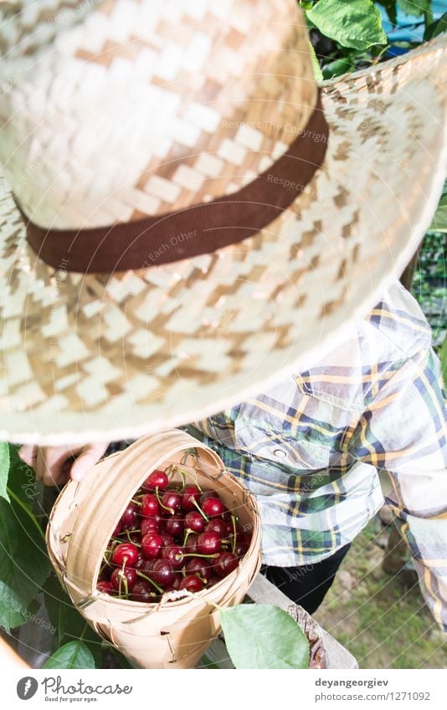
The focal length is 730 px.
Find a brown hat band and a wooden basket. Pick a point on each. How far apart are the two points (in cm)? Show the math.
Brown hat band: at (188, 220), depth: about 44.7 cm
Wooden basket: at (96, 526), depth: about 60.0 cm
Offset in the image plane: about 23.8 cm
Depth offset = 60.0 - 44.7 = 15.3 cm
Distance = sqrt(offset in the image plane^2 + depth offset^2) = sqrt(23.8^2 + 15.3^2) = 28.3 cm
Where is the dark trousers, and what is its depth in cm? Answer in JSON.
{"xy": [307, 579], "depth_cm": 83.2}
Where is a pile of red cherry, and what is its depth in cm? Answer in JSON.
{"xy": [171, 542], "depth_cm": 69.0}
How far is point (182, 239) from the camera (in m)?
0.450
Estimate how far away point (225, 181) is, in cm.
44.9
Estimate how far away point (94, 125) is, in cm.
43.0
